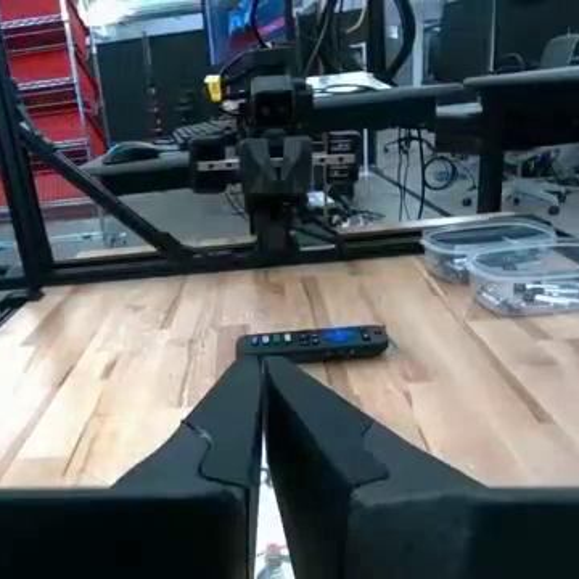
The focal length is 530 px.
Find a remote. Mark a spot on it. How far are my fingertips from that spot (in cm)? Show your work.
Where the fingertips would meet: at (266, 379), depth ≈ 10.9 cm
Remote: at (335, 343), depth ≈ 46.7 cm
Ahead = object depth - fingertip depth = 46.7 - 10.9 = 35.8 cm
Right of the fingertips ≈ 9.6 cm
Down from the fingertips ≈ 2.9 cm
Straight-line distance = √(ahead² + right² + down²) = √(35.8² + 9.6² + 2.9²) = 37.2 cm
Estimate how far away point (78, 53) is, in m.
3.21
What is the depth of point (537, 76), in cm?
108.7
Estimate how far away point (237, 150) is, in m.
0.58
